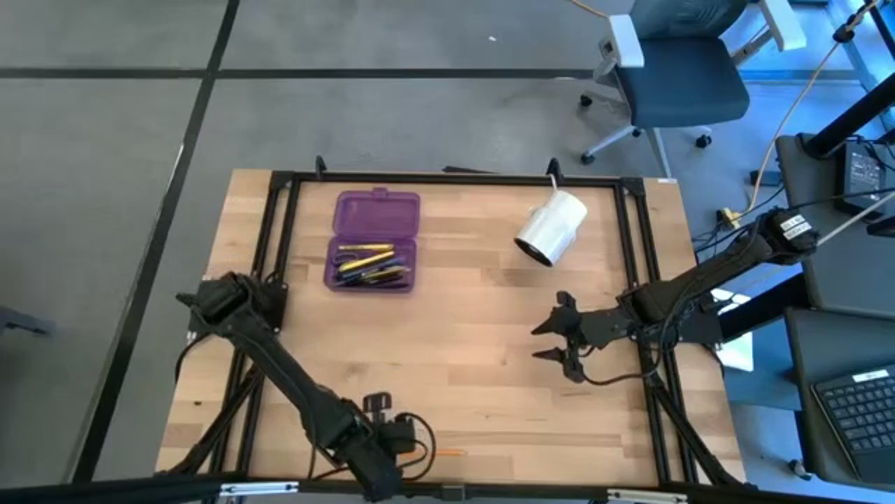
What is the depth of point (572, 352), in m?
0.864
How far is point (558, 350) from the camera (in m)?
0.863
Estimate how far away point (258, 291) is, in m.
0.910
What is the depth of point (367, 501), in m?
0.747
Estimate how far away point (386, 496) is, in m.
0.738
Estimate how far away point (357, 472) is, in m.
0.662
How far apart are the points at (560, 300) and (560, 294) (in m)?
0.013
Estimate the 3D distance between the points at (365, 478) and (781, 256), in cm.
73.5
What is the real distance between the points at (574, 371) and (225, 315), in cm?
60.0
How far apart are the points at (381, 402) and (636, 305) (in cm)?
49.8
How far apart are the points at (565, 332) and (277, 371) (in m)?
0.493
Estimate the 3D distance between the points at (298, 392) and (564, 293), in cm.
54.4
